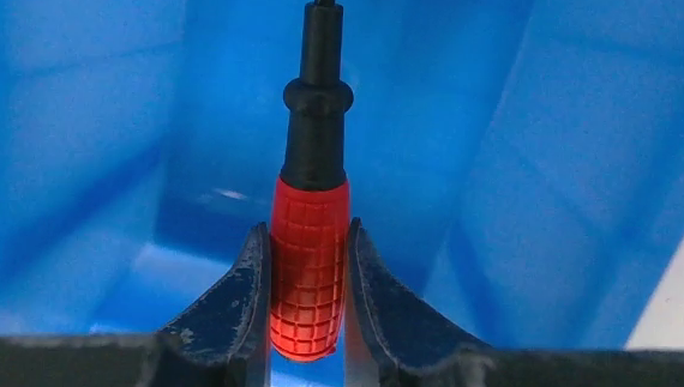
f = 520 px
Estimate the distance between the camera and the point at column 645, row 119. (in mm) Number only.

128

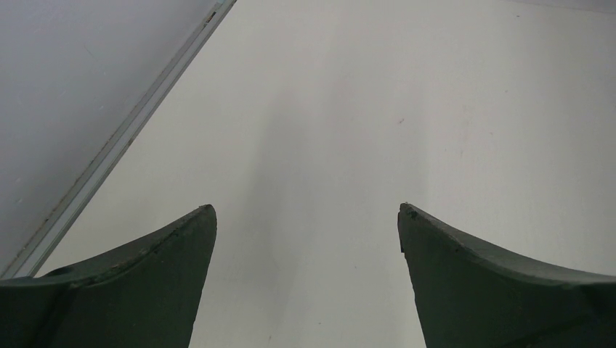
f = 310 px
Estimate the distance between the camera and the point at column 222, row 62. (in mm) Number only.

356

